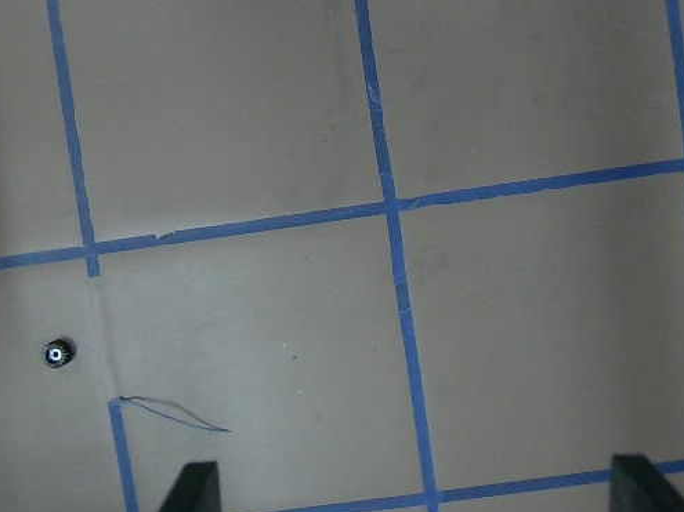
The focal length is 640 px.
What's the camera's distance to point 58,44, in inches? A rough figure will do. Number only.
20
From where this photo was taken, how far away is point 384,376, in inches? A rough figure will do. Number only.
21
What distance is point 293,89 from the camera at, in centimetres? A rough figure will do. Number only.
51
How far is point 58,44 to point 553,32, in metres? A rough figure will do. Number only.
0.39
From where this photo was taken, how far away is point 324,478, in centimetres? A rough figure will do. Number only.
53
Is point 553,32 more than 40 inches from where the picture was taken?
nope
